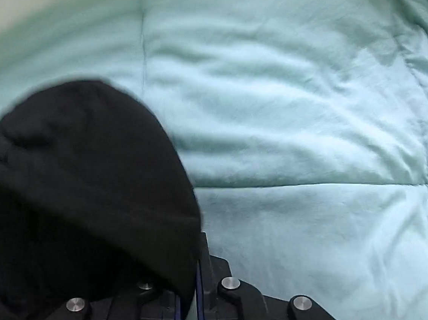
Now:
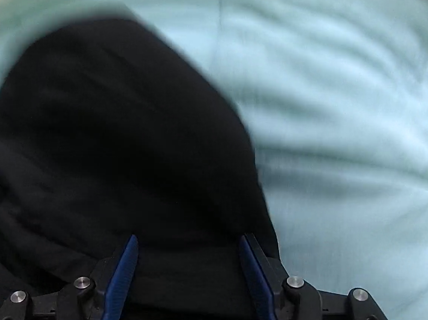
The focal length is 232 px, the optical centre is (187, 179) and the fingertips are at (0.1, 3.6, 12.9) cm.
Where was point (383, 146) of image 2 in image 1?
[303, 158]
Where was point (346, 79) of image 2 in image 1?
[261, 101]
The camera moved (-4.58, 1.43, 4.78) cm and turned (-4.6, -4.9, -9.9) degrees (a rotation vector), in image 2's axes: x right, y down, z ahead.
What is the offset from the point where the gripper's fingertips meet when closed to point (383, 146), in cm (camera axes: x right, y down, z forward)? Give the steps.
Same point in image 1: (303, 158)
Lens distortion: too large to triangulate
Depth by eye ≈ 15.9 cm
Right of the camera ≈ 18.6 cm
Down from the camera ≈ -3.1 cm
Offset = (right, down, depth) − fingertips = (18.6, -3.1, 15.9) − (0.1, 3.6, 12.9) = (18.5, -6.7, 3.0) cm
Is that point where the fingertips would close? no
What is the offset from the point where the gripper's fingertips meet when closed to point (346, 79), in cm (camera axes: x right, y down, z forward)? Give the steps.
Same point in image 1: (261, 101)
Lens distortion: too large to triangulate
Depth by eye ≈ 18.6 cm
Right of the camera ≈ 17.0 cm
Down from the camera ≈ -10.6 cm
Offset = (right, down, depth) − fingertips = (17.0, -10.6, 18.6) − (0.1, 3.6, 12.9) = (16.9, -14.2, 5.7) cm
Is that point where the fingertips would close? no
